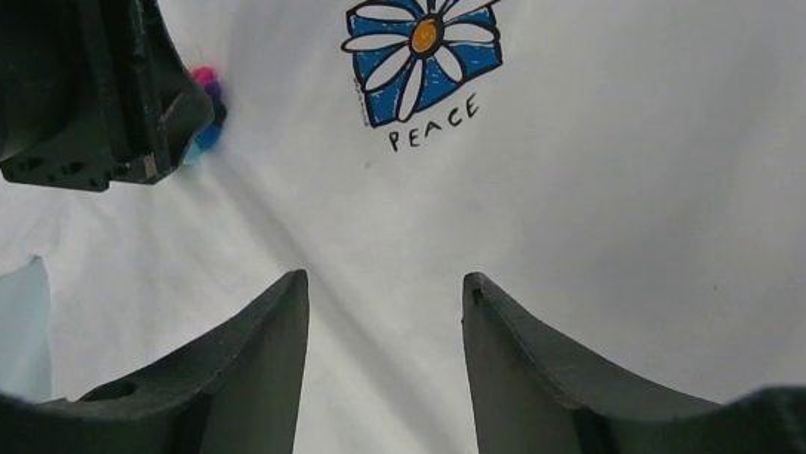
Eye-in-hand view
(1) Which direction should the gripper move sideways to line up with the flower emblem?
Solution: Right.
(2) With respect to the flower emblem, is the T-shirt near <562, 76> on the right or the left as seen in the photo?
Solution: Right.
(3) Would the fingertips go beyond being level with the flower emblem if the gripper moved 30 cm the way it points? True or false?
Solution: True.
